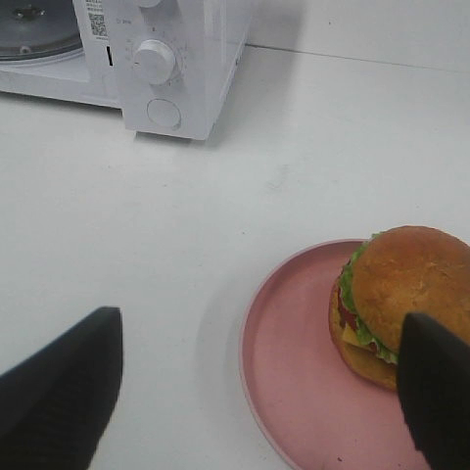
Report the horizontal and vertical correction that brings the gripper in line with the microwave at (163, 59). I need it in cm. left 8.6 cm, up 4.7 cm
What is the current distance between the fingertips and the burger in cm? 19.0 cm
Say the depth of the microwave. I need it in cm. 44.6 cm
